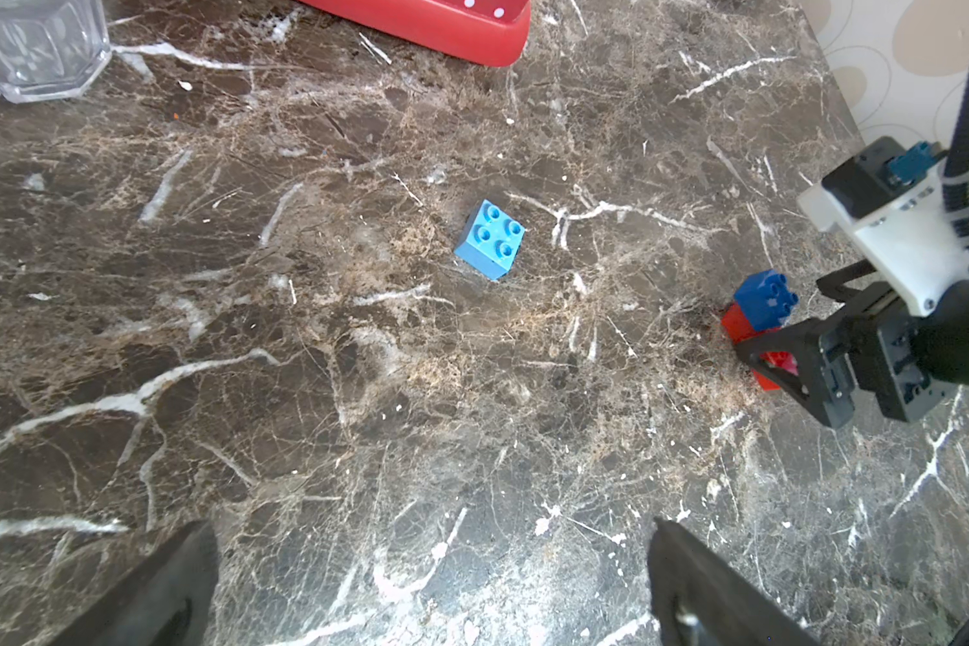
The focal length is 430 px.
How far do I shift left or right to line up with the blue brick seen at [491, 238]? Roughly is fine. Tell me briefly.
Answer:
About 4 centimetres to the right, I think.
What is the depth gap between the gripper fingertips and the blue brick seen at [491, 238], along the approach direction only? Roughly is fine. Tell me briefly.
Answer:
The blue brick seen at [491, 238]: 18 centimetres.
